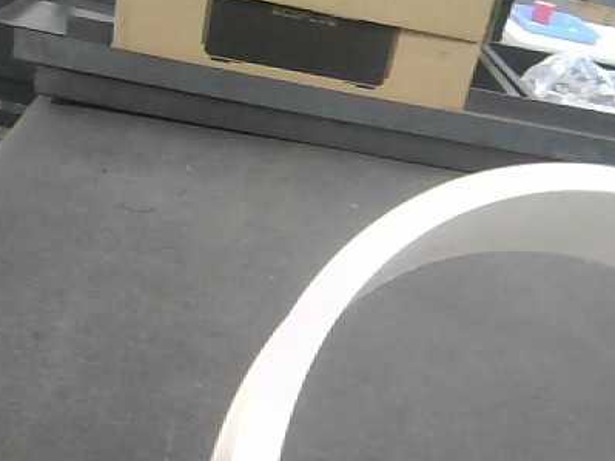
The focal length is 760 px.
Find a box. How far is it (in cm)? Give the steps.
Pixel: (167, 20)
Edges: (116, 9), (469, 79)
Size in pixels = √((469 − 116)² + (79 − 9)²) = 360 px
Physical size ≈ 47.1 cm
Distance from the camera = focal length × physical size ÷ size in pixels = 760 × 47.1 ÷ 360 = 99.4 cm
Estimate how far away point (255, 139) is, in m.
1.03
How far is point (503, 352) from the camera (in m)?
0.68
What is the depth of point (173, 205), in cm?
82.2
